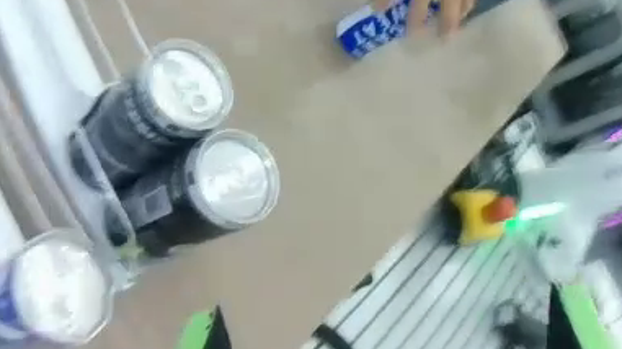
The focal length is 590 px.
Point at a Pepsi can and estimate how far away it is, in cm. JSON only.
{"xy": [219, 188], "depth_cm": 31.0}
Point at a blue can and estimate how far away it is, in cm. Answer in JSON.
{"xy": [364, 30], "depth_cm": 63.7}
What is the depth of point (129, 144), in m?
0.327
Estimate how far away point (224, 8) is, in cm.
54.7
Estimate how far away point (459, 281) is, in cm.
89.9
